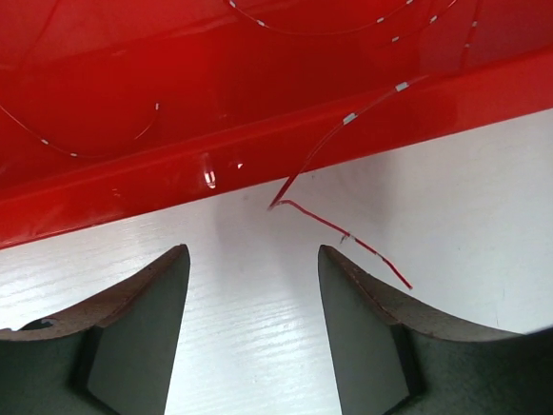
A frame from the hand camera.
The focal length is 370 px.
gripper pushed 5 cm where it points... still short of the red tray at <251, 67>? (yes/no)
Yes.
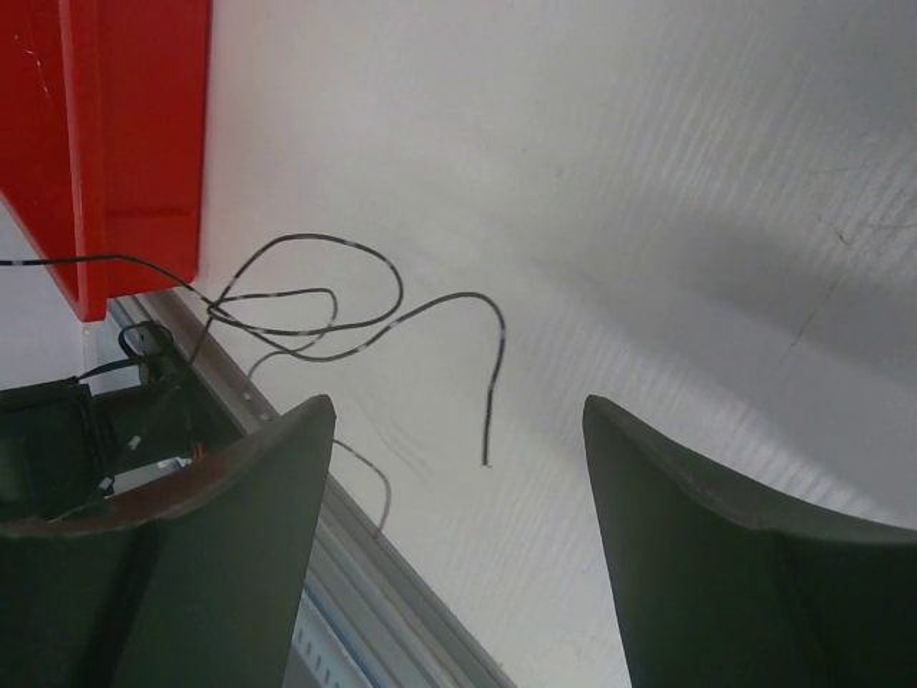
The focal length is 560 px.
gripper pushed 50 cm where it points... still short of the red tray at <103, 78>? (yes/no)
No.
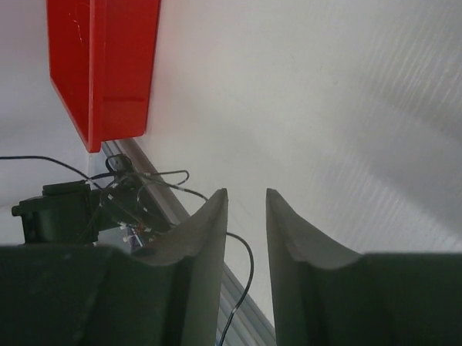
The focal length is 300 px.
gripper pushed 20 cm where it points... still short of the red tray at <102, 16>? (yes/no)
Yes.
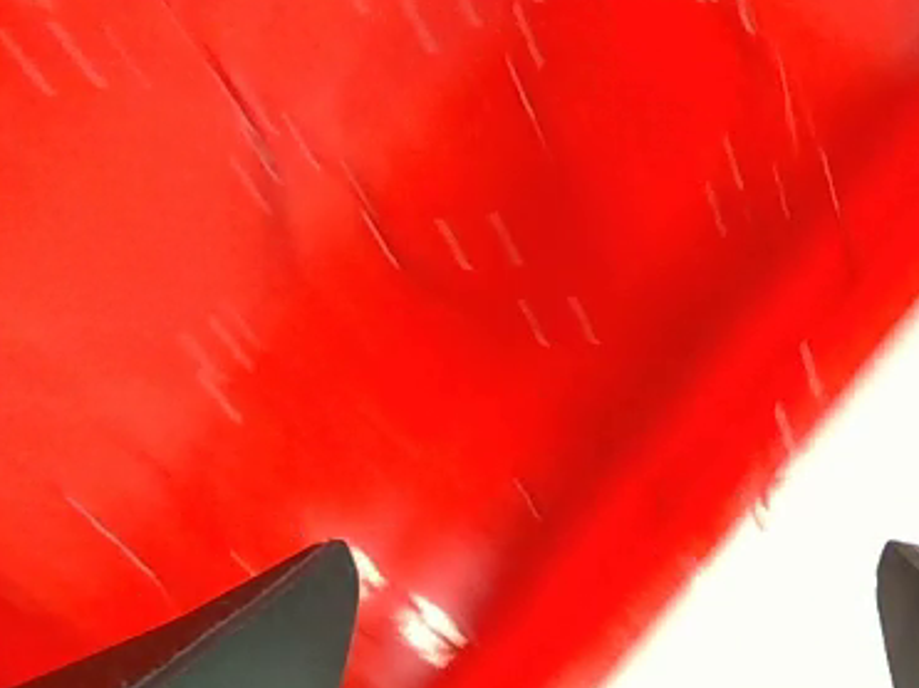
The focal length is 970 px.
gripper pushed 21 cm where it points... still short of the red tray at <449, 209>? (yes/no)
No.
